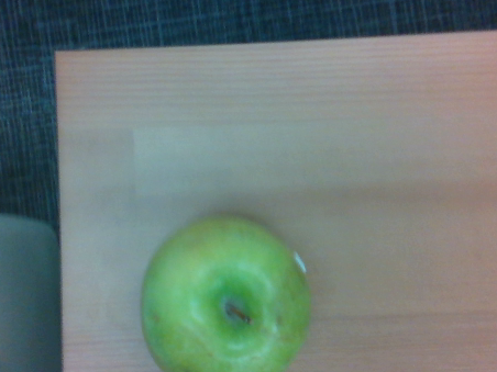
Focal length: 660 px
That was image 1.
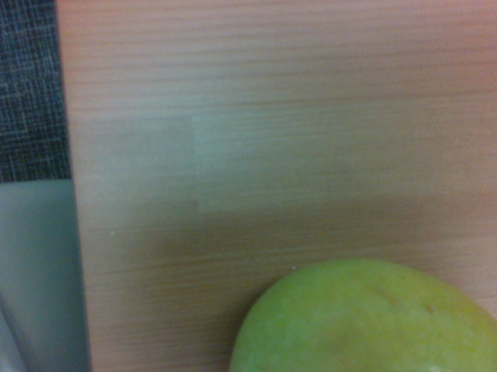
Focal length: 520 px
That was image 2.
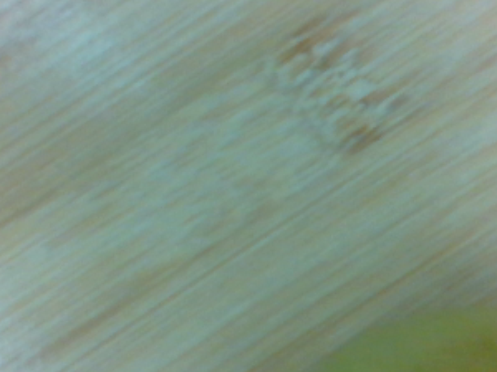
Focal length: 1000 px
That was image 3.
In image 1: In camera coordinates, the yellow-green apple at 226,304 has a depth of 25.6 centimetres.
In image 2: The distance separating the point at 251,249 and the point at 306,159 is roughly 3.2 centimetres.
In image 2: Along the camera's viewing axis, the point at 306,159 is 15.7 centimetres out.
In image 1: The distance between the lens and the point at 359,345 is 31.1 centimetres.
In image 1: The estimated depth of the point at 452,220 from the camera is 31.6 centimetres.
